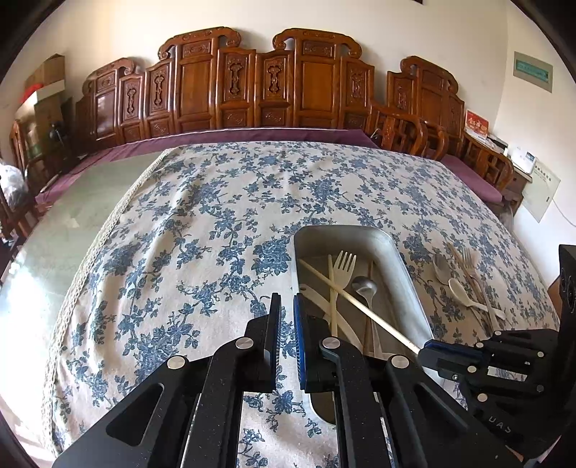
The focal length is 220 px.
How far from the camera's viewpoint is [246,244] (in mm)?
305

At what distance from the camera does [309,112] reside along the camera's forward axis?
1.10 m

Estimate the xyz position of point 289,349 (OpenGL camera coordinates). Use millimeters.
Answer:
(2, -105, -205)

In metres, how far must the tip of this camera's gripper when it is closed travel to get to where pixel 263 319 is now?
0.03

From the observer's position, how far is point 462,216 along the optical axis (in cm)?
40.9

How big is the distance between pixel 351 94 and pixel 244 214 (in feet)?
3.85

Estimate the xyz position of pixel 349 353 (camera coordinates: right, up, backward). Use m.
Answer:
(0.023, -0.040, -0.073)

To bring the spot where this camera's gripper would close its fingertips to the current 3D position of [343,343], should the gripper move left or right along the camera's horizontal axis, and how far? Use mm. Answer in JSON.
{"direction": "right", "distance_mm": 22}

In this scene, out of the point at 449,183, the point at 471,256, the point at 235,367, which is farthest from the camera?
the point at 449,183

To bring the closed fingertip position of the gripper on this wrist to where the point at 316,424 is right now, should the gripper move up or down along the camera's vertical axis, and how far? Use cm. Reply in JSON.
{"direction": "down", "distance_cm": 12.6}

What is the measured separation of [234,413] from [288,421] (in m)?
0.15

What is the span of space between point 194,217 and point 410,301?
0.34 m

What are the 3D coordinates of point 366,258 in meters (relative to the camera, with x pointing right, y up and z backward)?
(0.106, -0.018, -0.287)

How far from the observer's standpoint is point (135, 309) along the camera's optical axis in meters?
0.22

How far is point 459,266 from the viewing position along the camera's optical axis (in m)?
0.29

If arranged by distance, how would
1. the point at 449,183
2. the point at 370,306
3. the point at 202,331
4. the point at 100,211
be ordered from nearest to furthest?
the point at 202,331 < the point at 370,306 < the point at 100,211 < the point at 449,183

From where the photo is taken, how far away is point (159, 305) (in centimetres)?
22.7

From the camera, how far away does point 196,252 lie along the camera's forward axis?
289 mm

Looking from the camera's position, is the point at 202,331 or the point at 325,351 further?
the point at 202,331

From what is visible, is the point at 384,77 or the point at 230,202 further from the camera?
the point at 384,77

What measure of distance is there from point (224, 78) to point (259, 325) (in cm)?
135.1

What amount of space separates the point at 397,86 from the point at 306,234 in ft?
4.65

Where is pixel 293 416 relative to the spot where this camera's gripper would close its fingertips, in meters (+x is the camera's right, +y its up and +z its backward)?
(0.006, -0.119, -0.025)

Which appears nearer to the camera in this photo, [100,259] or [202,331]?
[202,331]

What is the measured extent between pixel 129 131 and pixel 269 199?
4.440 feet

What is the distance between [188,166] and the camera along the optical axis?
0.48 m

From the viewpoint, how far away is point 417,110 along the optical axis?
3.518 feet
